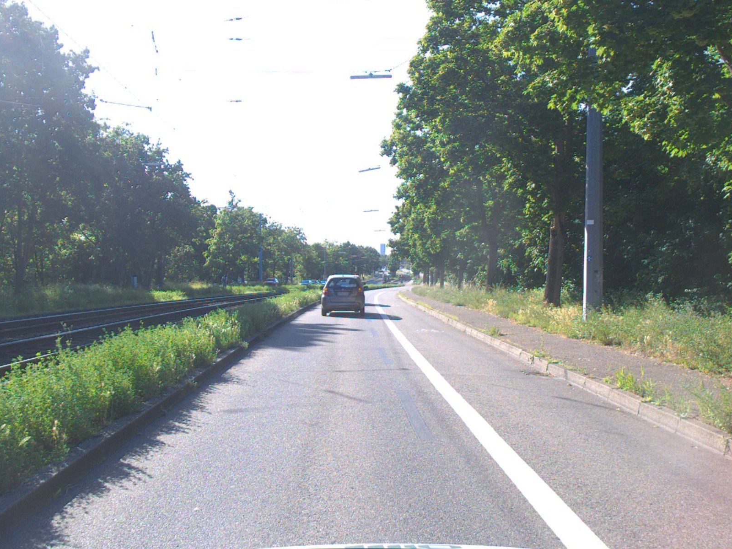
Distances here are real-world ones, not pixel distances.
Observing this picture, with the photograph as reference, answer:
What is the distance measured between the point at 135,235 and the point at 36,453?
52.6 metres

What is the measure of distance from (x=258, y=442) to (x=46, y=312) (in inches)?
768

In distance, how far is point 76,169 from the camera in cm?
3681

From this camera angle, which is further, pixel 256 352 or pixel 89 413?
pixel 256 352

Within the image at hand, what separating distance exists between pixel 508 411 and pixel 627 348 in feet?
21.4

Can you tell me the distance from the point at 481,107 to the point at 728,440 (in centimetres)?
1743

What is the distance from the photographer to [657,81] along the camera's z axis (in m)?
9.68

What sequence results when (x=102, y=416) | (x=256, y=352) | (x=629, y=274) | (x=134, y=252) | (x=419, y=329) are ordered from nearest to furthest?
(x=102, y=416) < (x=256, y=352) < (x=419, y=329) < (x=629, y=274) < (x=134, y=252)

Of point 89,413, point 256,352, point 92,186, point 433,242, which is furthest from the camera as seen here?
point 433,242

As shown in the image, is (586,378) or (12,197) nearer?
(586,378)

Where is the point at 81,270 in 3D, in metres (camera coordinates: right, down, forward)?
(-25.77, -0.37, 66.91)

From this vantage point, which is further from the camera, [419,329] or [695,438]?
[419,329]

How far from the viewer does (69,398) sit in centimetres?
606

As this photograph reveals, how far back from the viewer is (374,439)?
22.3ft

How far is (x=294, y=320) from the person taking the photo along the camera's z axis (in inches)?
976

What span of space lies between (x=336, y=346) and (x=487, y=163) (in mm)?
13761

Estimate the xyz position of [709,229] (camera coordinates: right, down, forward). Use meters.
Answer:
(11.06, -1.38, 23.81)

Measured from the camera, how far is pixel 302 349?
1500 cm

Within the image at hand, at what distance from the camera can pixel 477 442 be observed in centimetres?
679

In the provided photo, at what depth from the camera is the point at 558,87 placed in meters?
12.1

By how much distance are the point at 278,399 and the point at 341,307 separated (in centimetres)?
1838

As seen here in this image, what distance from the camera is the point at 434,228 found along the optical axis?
4599 centimetres

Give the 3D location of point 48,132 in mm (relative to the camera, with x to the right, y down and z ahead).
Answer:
(-15427, -6558, 35809)
